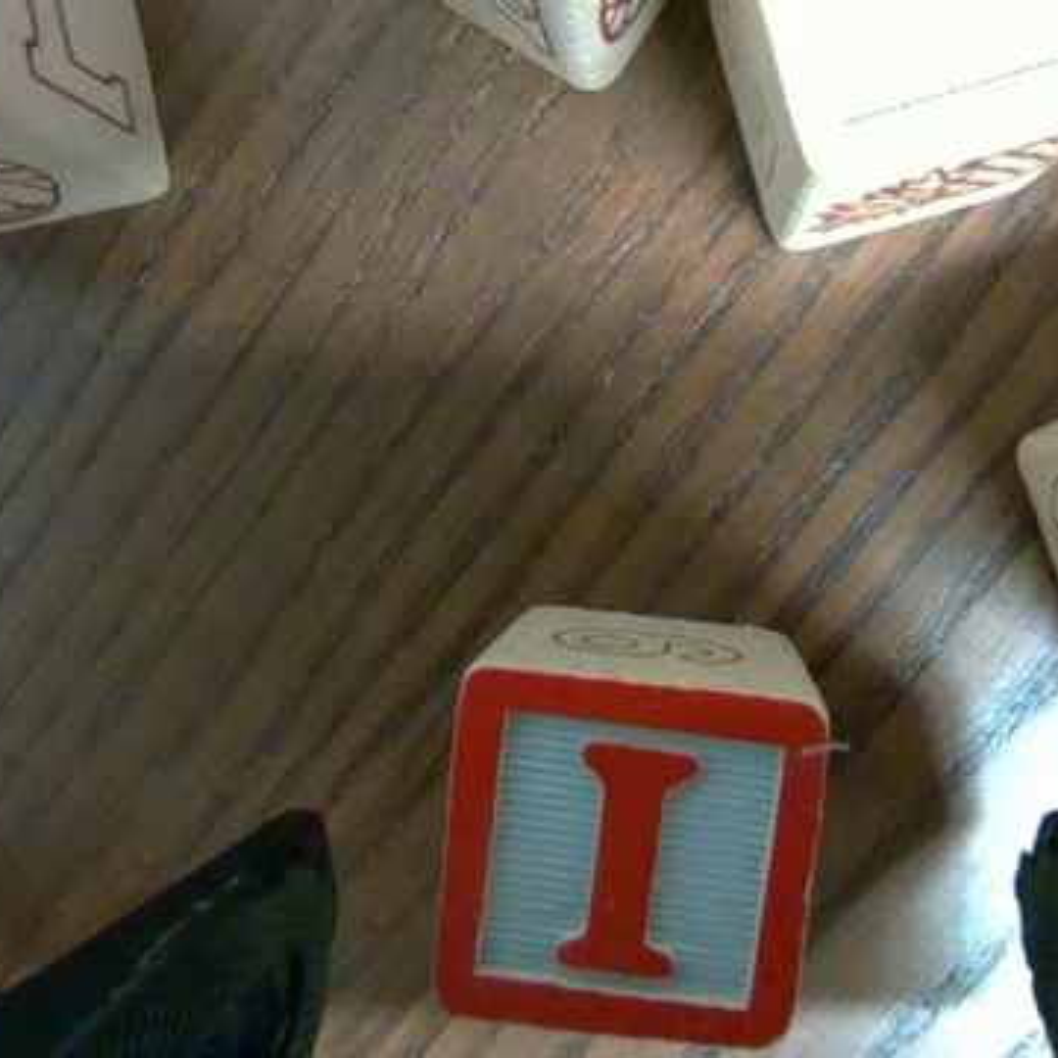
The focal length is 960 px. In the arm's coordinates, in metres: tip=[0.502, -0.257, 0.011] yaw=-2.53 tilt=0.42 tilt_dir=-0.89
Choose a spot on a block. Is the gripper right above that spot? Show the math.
Block: pixel (645, 730)
Going straight down, the gripper lands at: (658, 868)
Gap right in the picture ≈ -0.001 m
Gap up in the picture ≈ 0.018 m
Picture right, in the arm's axes = (cos(yaw), sin(yaw)) = (cos(-2.53), sin(-2.53)) = (-0.819, -0.574)
Picture up, in the arm's axes = (-sin(yaw), cos(yaw)) = (0.574, -0.819)
Move = gap right × picture right + gap up × picture up = -0.001 × (-0.819, -0.574) + 0.018 × (0.574, -0.819) = (0.011, -0.014) m
Target = tip + move = (0.502, -0.257) + (0.011, -0.014) = (0.513, -0.271) m
Distance to move = √(0.011² + (-0.014)²) = 0.018 m
Lined up (within 0.02 m)? 0.018 < 0.02, so yes
